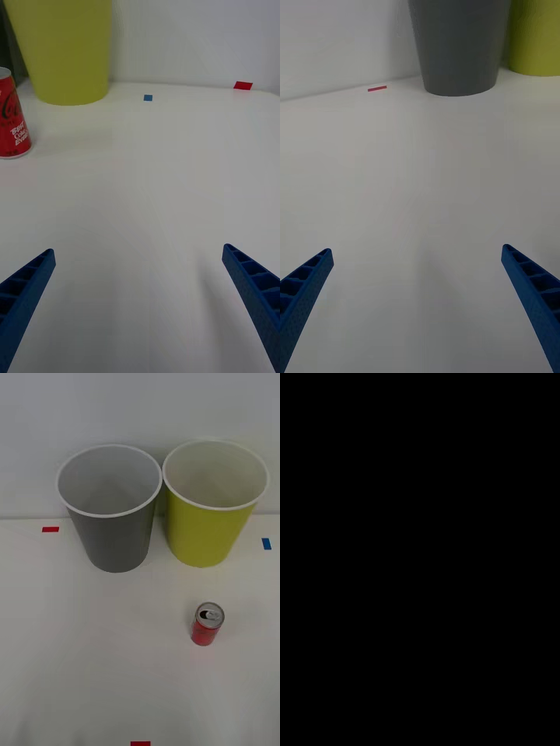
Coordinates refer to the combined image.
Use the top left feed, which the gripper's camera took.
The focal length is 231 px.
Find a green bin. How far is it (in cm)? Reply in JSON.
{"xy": [65, 47], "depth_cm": 38.5}
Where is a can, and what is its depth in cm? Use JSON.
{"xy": [13, 116], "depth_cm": 27.9}
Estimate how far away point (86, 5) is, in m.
0.355
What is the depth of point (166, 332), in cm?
16.3
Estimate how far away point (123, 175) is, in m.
0.299
